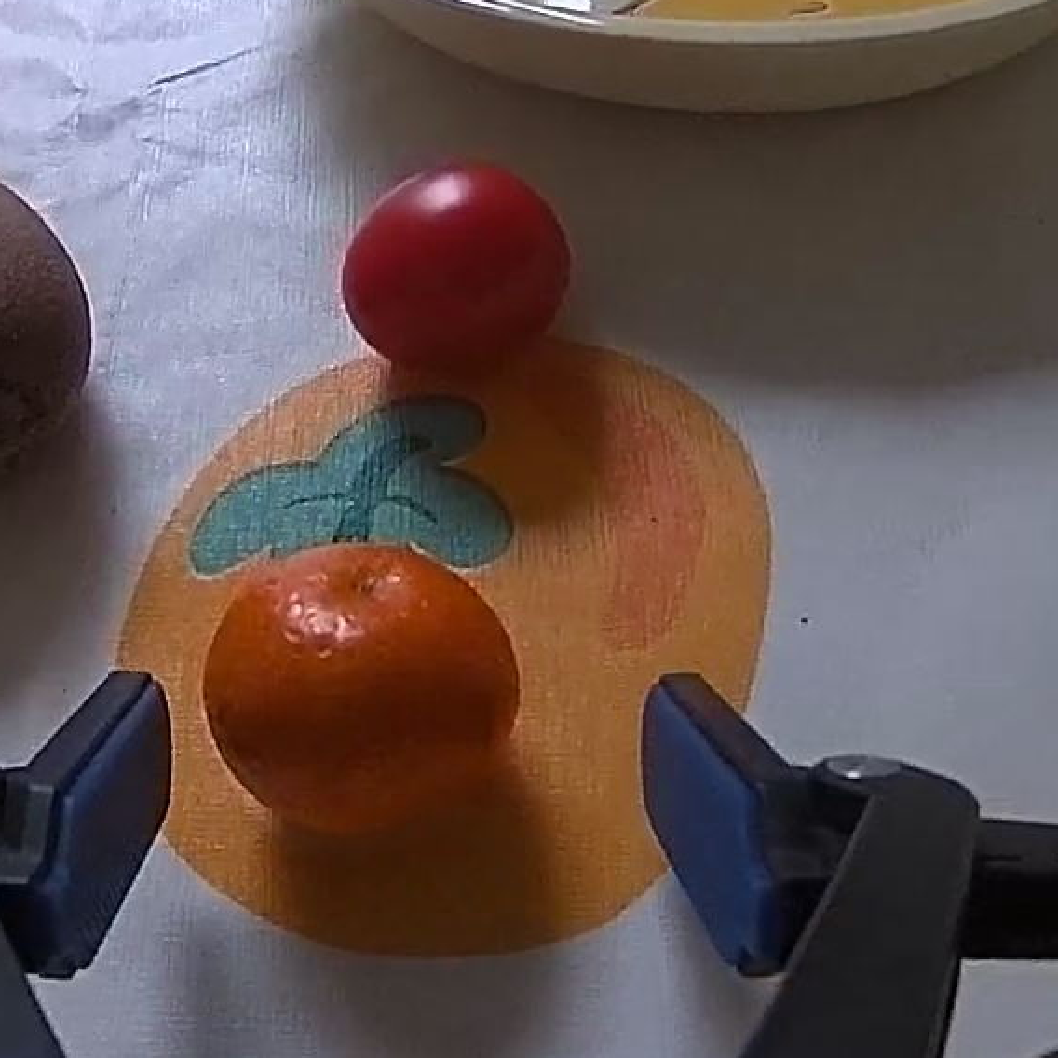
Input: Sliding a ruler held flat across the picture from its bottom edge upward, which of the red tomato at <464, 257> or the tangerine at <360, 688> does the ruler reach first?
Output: The tangerine
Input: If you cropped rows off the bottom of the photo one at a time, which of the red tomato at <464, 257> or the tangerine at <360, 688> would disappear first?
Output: The tangerine
